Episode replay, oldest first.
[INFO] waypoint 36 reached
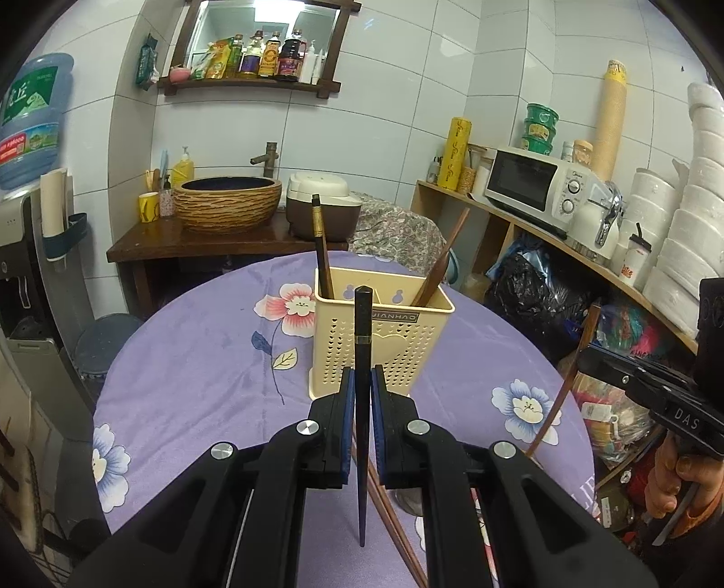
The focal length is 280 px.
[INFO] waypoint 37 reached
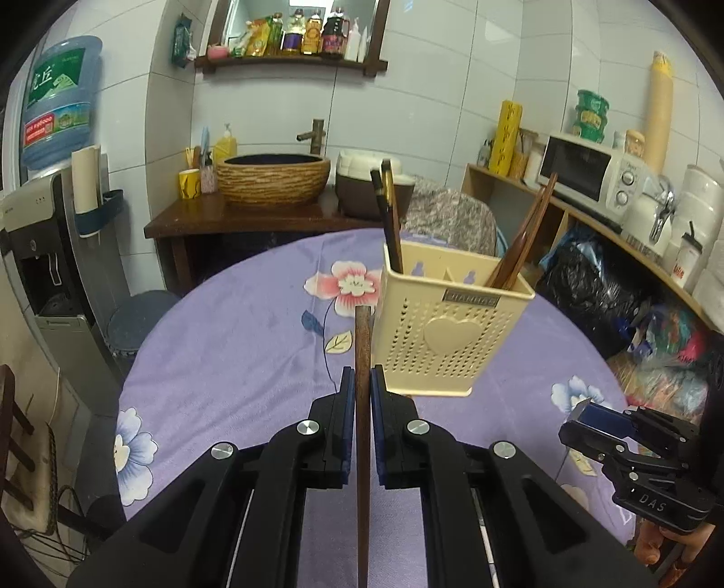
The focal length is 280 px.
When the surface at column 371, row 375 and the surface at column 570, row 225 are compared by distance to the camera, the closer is the surface at column 371, row 375.
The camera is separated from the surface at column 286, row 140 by 97.1 cm.
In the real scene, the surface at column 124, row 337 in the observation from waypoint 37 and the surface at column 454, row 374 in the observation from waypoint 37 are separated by 84.8 cm, point to point.
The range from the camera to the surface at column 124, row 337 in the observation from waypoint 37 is 58.4 cm.
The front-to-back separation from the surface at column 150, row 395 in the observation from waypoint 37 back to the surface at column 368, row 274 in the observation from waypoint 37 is 27.1 cm.
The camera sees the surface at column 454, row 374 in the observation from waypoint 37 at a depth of 28.8 cm.
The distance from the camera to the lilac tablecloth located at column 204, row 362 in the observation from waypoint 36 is 33.6 cm.
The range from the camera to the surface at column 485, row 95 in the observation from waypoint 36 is 100.0 cm.
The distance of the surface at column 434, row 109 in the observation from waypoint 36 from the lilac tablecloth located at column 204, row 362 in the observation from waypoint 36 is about 144.2 cm.
